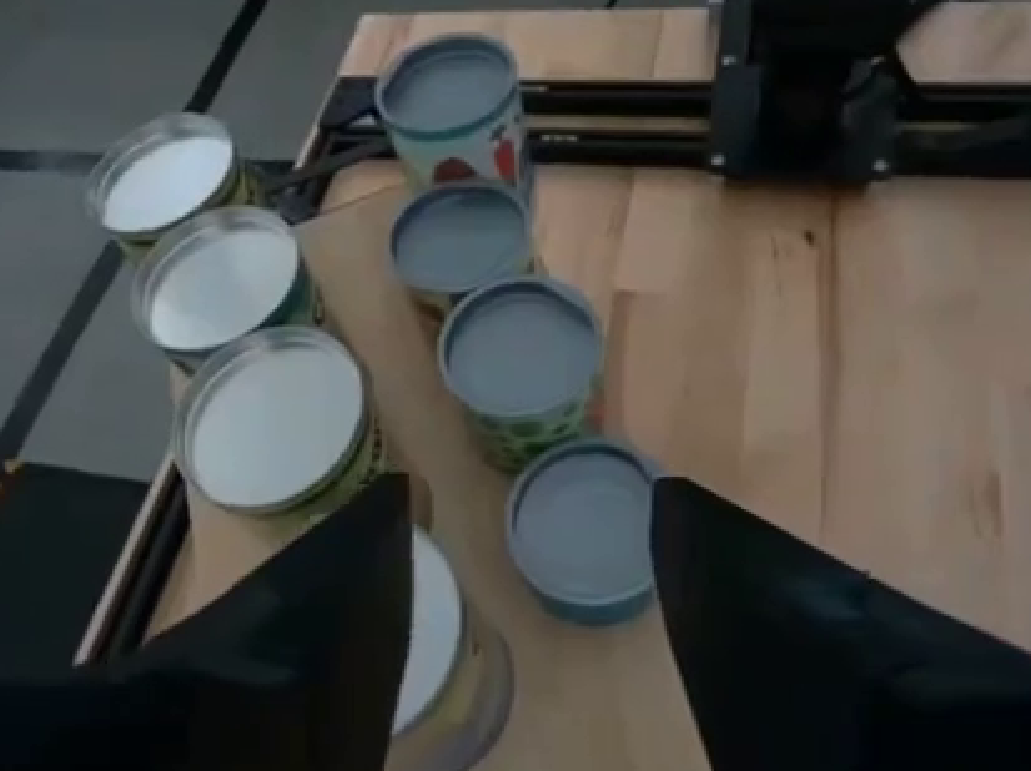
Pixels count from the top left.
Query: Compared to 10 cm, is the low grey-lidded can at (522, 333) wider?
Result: No
